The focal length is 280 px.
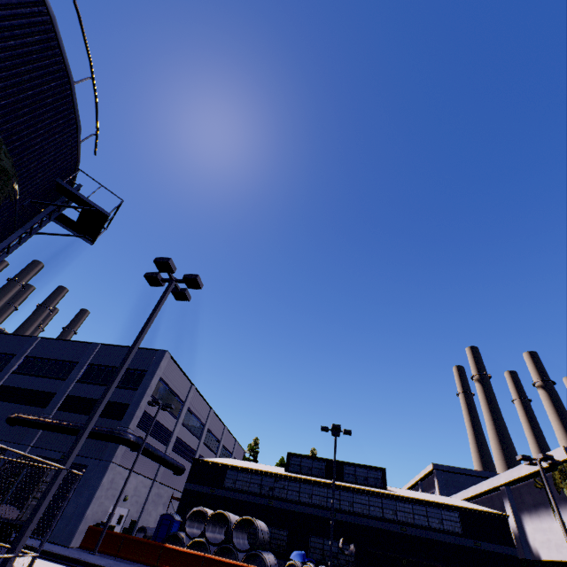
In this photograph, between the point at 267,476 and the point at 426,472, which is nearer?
the point at 267,476

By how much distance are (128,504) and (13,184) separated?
2830 centimetres

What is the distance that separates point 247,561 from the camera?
20734mm

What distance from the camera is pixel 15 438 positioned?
2477 cm

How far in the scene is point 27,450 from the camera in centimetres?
2383

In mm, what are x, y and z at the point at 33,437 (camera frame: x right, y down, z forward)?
(-21629, 13284, 24500)

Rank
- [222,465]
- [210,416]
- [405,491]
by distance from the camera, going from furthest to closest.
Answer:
[210,416] > [405,491] > [222,465]

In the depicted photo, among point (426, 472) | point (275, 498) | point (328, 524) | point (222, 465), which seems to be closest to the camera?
point (328, 524)

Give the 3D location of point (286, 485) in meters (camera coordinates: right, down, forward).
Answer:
(0.31, 20.18, 28.39)

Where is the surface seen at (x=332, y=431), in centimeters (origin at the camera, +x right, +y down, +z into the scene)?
(402, 1214, 2319)

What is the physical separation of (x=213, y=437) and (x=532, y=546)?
36612 mm

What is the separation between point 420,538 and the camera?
24656 millimetres

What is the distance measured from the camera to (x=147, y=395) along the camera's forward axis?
26.5 metres

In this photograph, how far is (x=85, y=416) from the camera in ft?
83.6

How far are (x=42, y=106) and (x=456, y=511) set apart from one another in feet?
126

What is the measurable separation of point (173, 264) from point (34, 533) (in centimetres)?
2473

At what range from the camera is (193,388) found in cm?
3512

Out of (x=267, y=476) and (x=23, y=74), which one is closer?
(x=23, y=74)

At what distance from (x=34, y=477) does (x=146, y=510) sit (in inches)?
453

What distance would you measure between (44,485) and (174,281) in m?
12.3

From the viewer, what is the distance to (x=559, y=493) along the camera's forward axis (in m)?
21.0

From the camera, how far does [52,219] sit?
1140cm

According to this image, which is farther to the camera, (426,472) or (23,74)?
(426,472)
